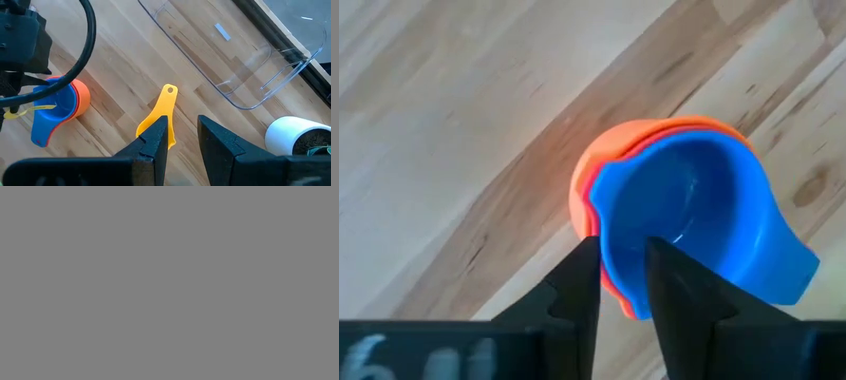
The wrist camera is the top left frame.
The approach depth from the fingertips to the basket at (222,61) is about 25.0 centimeters.
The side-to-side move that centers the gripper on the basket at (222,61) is 10.0 centimeters to the right.
